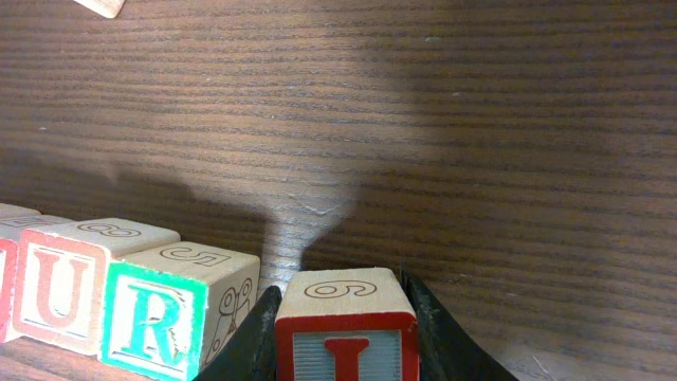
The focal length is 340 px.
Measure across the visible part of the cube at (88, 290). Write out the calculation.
Actual size ~ 4.0 cm
Endpoints: (75, 350), (104, 219)
Size in pixels = sqrt((104 - 75)**2 + (350 - 219)**2) = 134 px
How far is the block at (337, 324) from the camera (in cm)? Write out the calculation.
Actual size ~ 3.0 cm
Endpoints: (275, 324), (416, 324)
Size in pixels = 416 - 275 = 141 px
Depth = focal length * actual size / size in pixels = 340 * 3.0 / 141 = 7.2 cm
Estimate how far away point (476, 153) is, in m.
0.097
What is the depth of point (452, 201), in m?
0.098
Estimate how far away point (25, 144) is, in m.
0.132
